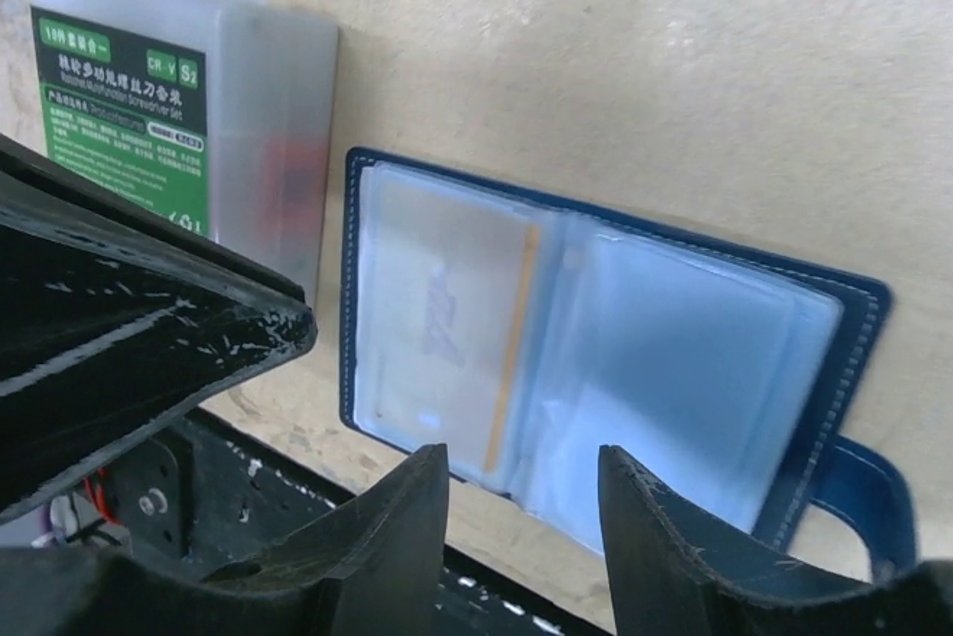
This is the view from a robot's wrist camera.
What is the current distance between the fingertips and the green label located at (123, 107) (millimeters)? Roughly is fine. Just the number. -> 155
How far ahead of your fingertips is the card holder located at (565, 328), counting only the way the gripper faces (millimeters)? Roughly is fine. Just the number. -> 46
Do I correct left or right to get aligned with the card holder? -> right
